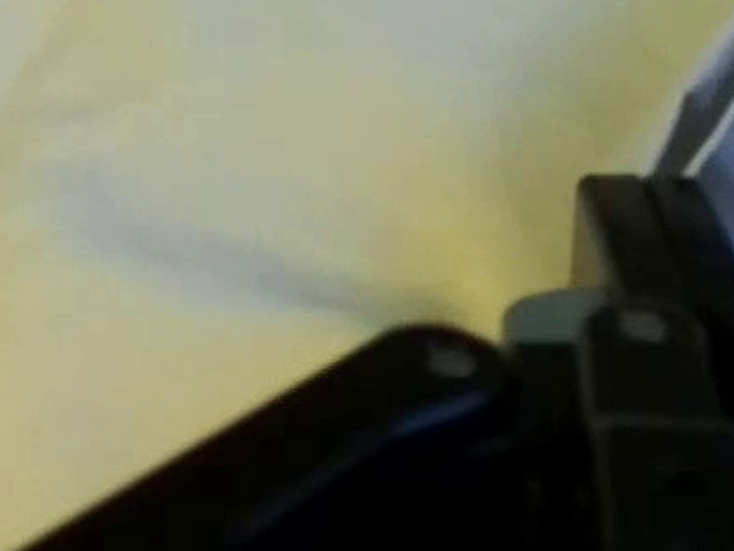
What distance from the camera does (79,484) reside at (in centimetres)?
19.4

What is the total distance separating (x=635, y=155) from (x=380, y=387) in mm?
101

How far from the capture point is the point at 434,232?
0.666 feet

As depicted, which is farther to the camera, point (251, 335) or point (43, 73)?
point (43, 73)

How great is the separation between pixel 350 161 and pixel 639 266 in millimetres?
76

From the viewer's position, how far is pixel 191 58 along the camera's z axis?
223 millimetres

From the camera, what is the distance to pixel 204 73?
221mm

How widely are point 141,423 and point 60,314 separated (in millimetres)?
22

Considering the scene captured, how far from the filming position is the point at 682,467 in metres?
0.100

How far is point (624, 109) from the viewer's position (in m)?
0.212

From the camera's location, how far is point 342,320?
19.8 cm

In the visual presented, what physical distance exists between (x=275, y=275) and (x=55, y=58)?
59 mm

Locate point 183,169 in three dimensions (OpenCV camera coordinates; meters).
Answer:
(-0.028, -0.017, 0.213)

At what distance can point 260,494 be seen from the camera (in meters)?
0.104

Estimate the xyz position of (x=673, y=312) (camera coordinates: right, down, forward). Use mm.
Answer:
(29, 3, 132)

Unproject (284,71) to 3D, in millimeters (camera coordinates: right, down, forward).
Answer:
(-13, -33, 219)

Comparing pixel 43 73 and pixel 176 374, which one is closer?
pixel 176 374

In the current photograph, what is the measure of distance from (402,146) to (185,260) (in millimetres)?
37

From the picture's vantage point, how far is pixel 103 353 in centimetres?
20.1

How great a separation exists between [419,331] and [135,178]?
10.0cm
